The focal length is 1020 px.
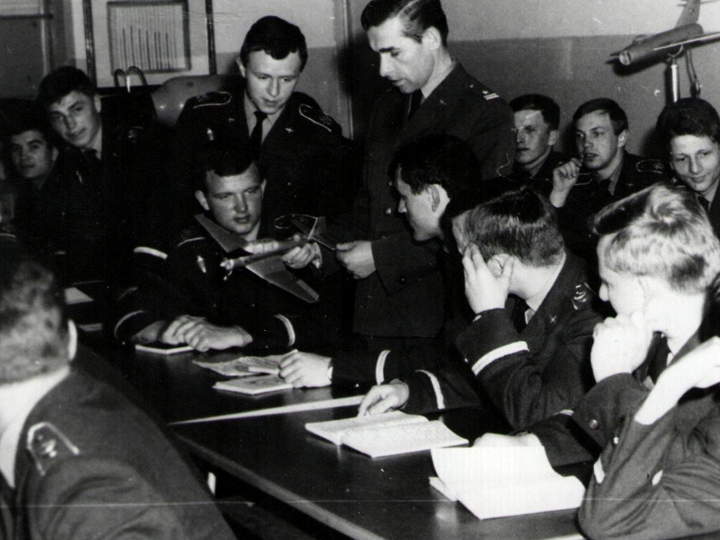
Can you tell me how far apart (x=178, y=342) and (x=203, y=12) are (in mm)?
1713

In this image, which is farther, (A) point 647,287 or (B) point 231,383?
(B) point 231,383

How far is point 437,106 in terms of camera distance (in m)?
2.89

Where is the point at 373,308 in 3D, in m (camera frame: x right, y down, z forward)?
(0.04, 0.11, 3.07)

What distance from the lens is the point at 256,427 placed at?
2287mm

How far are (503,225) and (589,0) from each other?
87.6 inches

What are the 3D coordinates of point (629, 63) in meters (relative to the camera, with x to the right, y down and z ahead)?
(1.10, -0.84, 4.13)

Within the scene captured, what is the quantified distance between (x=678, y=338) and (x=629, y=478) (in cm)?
43

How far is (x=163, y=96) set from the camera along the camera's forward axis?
13.2 ft

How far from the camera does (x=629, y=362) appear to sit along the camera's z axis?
1834 millimetres

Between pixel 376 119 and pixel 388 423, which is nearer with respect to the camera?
pixel 388 423

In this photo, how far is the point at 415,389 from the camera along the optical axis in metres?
2.37

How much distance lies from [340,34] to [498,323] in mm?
3885

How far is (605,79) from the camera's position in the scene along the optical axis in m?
4.39

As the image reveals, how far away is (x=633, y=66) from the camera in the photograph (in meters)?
4.22

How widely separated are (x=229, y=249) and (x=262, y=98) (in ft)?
1.62

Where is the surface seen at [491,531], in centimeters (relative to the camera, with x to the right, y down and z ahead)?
(21, 42, 164)

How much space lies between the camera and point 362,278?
3.08 m

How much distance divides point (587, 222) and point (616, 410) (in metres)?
2.53

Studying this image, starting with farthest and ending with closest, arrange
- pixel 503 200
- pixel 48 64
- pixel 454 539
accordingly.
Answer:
pixel 48 64
pixel 503 200
pixel 454 539

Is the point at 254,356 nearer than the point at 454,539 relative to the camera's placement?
No

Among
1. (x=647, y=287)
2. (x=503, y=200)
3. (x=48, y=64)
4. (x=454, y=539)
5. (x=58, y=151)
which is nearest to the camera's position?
(x=454, y=539)

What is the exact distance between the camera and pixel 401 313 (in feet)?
9.97
